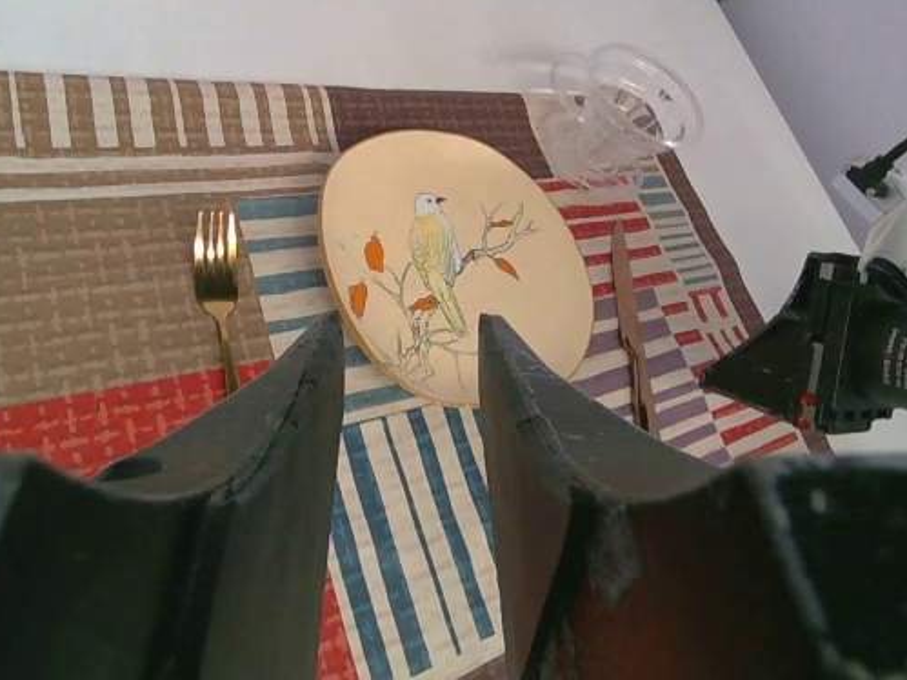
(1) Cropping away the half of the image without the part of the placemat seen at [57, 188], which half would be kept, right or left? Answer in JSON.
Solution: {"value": "left"}
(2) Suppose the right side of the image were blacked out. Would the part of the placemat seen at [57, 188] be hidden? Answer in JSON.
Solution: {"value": "no"}
